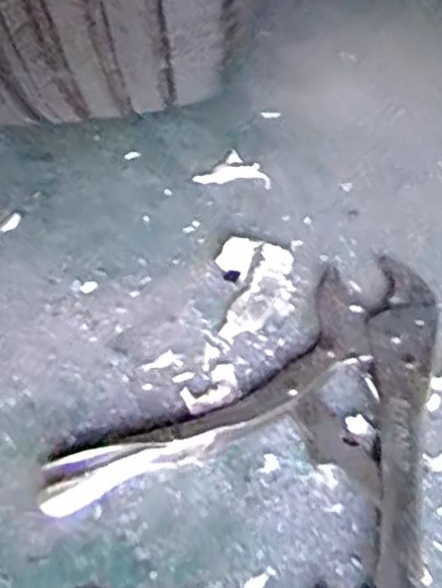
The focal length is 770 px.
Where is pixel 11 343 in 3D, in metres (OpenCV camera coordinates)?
(-0.117, 0.026, 0.448)

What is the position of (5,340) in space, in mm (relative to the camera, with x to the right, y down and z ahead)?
(-121, 25, 450)

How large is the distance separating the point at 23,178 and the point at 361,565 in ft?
1.17

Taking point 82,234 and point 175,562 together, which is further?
point 82,234

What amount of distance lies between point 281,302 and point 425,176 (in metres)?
0.15

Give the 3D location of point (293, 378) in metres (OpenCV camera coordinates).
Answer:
(0.036, 0.041, 0.389)

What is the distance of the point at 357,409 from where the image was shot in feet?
1.27

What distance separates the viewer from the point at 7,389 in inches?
16.70

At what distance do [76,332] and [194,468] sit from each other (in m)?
0.12

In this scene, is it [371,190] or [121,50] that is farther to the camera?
[371,190]

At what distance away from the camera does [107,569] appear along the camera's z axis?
0.35m

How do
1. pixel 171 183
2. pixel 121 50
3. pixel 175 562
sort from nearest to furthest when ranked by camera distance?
pixel 175 562 < pixel 121 50 < pixel 171 183

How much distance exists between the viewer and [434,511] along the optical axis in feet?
1.13

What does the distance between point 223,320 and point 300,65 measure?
314 mm

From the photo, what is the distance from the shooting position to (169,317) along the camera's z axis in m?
0.45

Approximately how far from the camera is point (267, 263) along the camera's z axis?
46.1cm

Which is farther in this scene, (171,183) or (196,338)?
(171,183)

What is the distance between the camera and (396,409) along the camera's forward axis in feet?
1.19

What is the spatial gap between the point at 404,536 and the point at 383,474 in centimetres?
2.8

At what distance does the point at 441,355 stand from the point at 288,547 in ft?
0.41

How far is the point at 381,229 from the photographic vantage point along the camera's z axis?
1.561 feet

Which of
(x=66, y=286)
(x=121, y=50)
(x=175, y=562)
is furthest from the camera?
(x=66, y=286)

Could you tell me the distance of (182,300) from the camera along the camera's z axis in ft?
1.49
